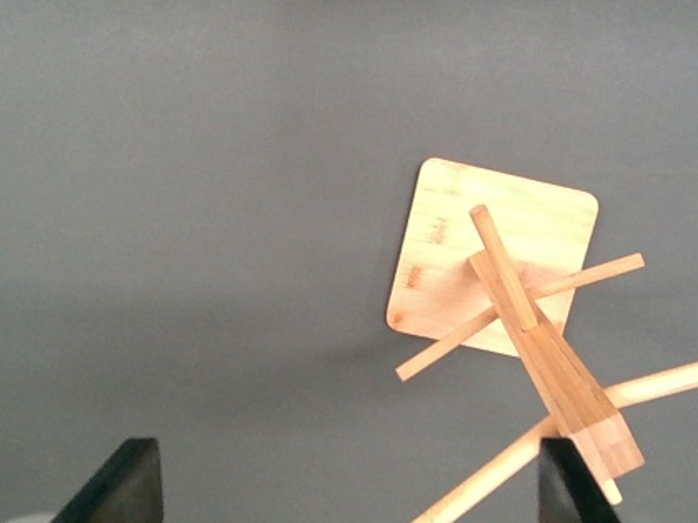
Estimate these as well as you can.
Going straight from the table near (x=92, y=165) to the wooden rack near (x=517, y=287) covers 415 millimeters.
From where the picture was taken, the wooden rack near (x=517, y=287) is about 346 millimeters away.
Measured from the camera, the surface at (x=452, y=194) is 565 millimeters away.
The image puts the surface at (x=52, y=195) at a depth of 595 millimeters.
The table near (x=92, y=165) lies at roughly 587 millimeters from the camera.
